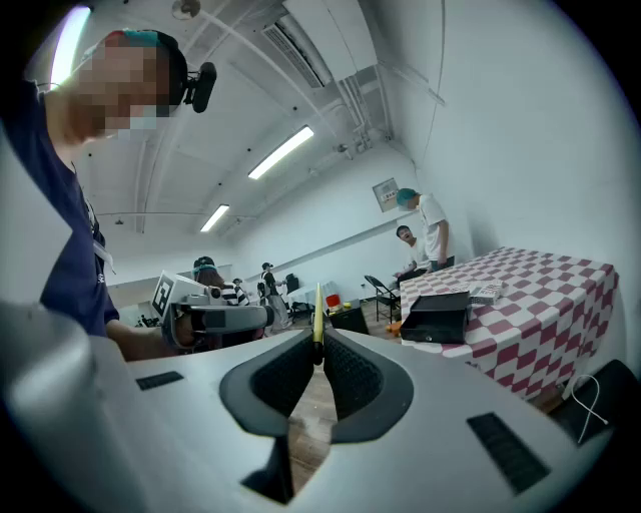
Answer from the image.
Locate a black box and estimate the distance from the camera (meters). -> x=438, y=319, 0.50 m
